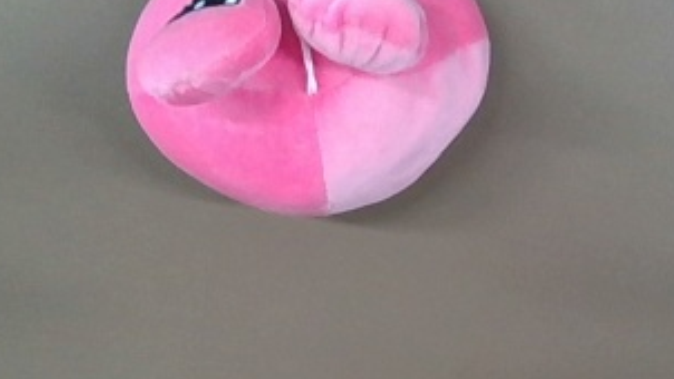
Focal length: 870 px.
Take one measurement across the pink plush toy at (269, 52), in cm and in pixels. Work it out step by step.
True size ≈ 17.0 cm
Edges: (145, 11), (467, 118)
Apparent size = √((467 - 145)² + (118 - 11)²) = 339 px
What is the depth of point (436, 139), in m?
0.444
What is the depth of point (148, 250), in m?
0.551
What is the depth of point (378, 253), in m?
0.552
